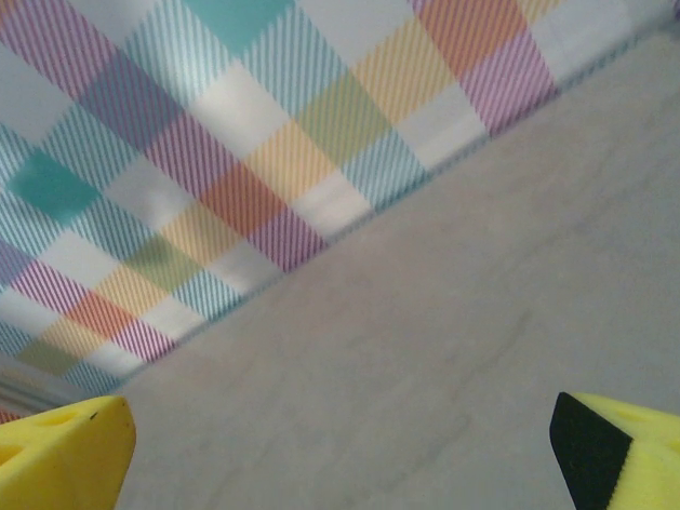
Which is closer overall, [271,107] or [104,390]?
[271,107]

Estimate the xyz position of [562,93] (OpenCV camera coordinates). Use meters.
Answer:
(0.252, -0.183, 0.480)

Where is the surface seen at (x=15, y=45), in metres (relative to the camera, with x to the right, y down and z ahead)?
(-0.349, -0.225, 0.451)

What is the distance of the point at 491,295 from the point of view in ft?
1.241

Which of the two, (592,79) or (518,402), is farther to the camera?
(592,79)

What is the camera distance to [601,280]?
32.1 centimetres

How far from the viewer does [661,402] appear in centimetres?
25.4

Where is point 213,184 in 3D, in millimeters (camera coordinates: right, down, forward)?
(-167, -94, 560)

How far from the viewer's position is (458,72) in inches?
18.99

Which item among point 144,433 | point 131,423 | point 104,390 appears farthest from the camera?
point 104,390

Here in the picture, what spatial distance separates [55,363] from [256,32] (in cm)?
70.6

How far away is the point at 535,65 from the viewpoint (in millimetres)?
481

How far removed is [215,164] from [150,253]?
7.36 inches

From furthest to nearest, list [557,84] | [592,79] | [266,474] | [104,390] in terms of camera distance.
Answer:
[104,390]
[557,84]
[592,79]
[266,474]

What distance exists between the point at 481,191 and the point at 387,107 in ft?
0.490

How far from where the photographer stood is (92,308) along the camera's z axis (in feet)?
2.280

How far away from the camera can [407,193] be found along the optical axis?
577mm

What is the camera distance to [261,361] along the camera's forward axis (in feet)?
1.782

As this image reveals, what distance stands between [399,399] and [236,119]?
365mm

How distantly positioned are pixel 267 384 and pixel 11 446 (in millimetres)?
456

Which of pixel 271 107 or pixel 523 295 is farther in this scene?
pixel 271 107

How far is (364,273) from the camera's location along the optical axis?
20.23 inches

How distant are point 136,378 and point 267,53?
2.009 ft
